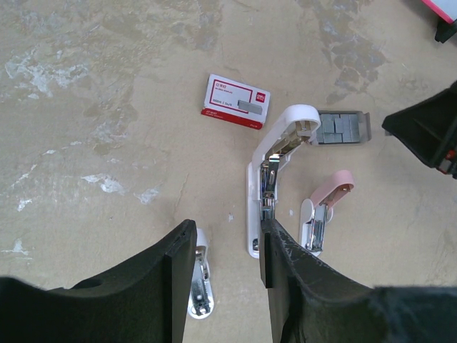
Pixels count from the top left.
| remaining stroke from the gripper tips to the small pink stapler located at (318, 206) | 119 mm. |
